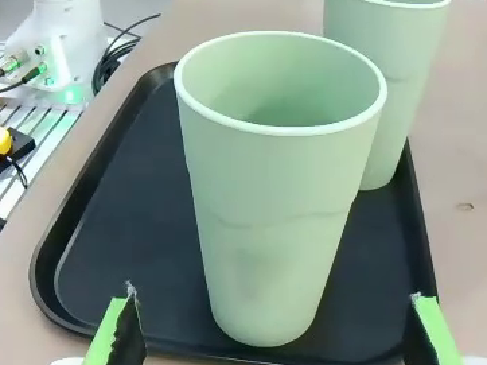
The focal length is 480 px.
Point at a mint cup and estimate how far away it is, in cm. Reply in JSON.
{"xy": [280, 108], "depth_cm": 24.6}
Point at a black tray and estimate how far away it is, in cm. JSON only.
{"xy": [124, 224], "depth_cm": 34.0}
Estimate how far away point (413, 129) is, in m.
0.455
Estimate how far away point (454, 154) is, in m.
0.427
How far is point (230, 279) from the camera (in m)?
0.229
